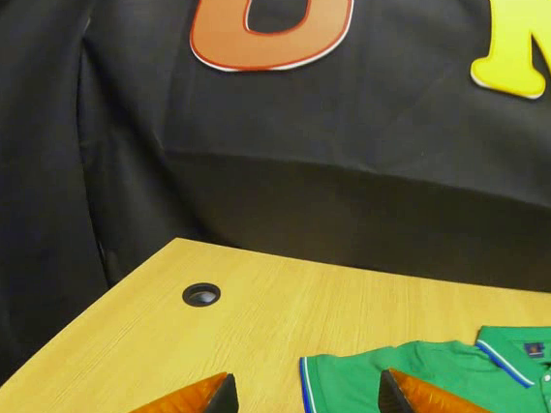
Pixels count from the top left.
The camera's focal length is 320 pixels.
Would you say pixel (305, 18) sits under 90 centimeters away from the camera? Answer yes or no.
Yes
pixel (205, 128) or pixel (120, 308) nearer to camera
Pixel (120, 308)
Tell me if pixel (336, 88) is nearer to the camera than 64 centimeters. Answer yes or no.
Yes
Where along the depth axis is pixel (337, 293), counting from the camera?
40.4 centimeters
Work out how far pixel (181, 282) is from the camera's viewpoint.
42.2 centimeters
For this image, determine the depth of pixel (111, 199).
58.1 centimeters
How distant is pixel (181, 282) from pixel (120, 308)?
10.1 centimeters
